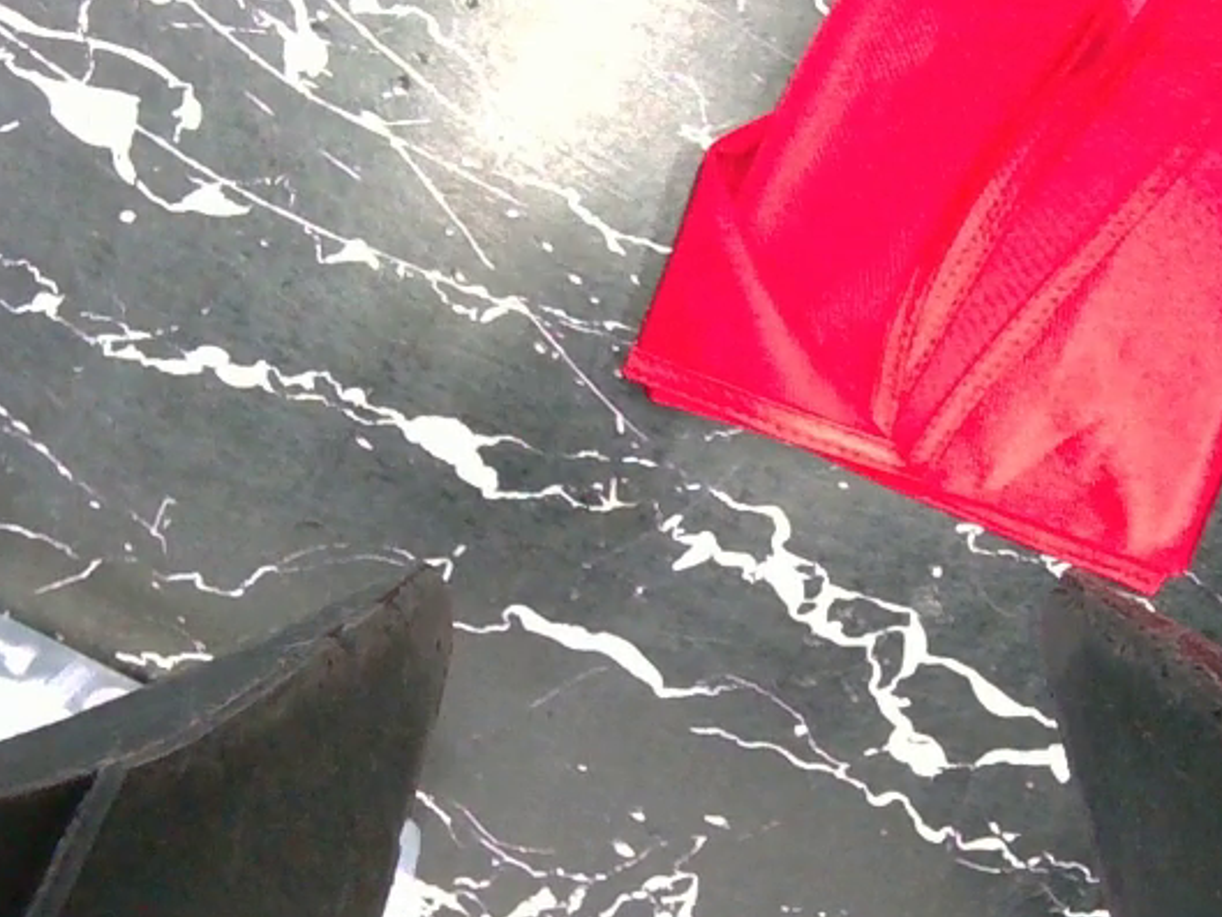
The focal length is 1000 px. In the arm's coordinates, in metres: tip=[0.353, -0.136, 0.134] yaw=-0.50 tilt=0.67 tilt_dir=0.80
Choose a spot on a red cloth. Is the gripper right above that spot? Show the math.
Red cloth: at (1031, 220)
Spot straight below the gripper: (654, 427)
Gap right in the picture ≈ 0.099 m
Gap up in the picture ≈ 0.054 m
Picture right, in the arm's axes = (cos(yaw), sin(yaw)) = (cos(-0.50), sin(-0.50)) = (0.878, -0.479)
Picture up, in the arm's axes = (-sin(yaw), cos(yaw)) = (0.479, 0.878)
Move = gap right * picture right + gap up * picture up = 0.099 * (0.878, -0.479) + 0.054 * (0.479, 0.878) = (0.113, 0.000) m
Goal = tip + move = (0.353, -0.136) + (0.113, 0.000) = (0.466, -0.136) m
Length of the move = sqrt(0.113^2 + 0.000^2) = 0.113 m
Lined up (within 0.02 m)? 0.113 >= 0.02, so no
